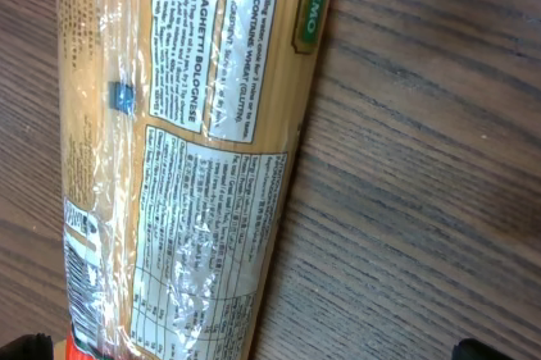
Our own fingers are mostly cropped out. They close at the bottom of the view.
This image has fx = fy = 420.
Laterally, the pale printed label near column 209, row 194 lies away from the gripper tips by 0.5 in left.
Only counting the approach direction, the pale printed label near column 209, row 194 is forward of the fingertip plane by 1.4 in.
For the arm to point straight at the pale printed label near column 209, row 194, its up/down shift in the gripper's own frame is 1.0 in up.
